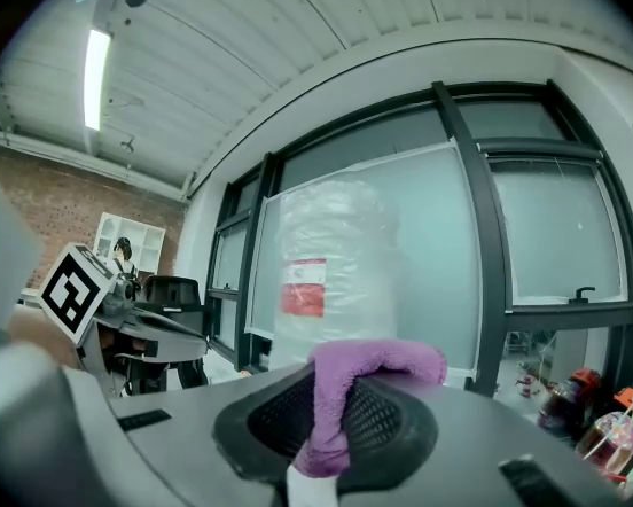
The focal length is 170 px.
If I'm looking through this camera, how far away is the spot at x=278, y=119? roughly 1426 mm
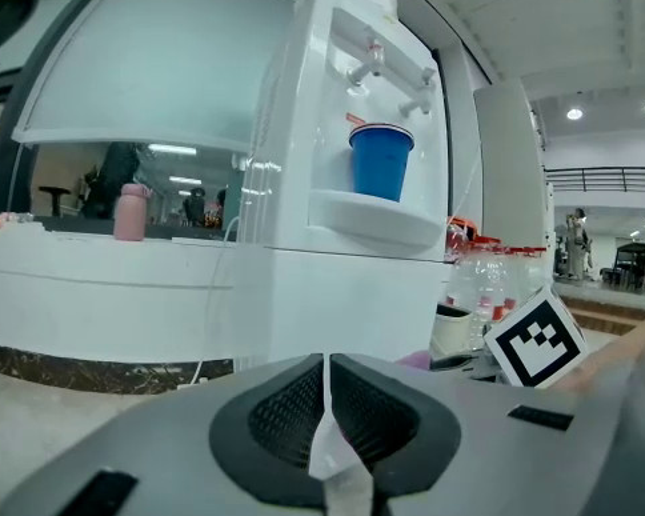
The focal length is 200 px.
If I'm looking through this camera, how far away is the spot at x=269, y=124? roughly 230 mm
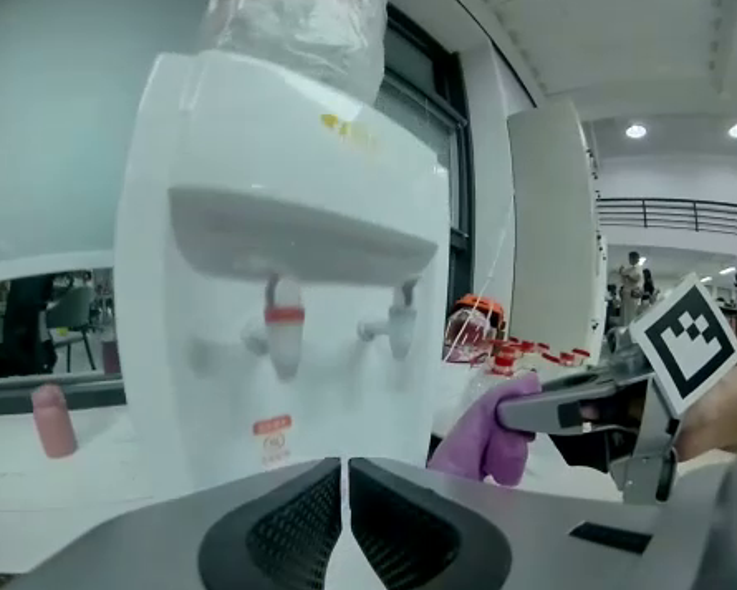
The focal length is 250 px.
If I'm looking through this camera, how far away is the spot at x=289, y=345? roughly 139 mm
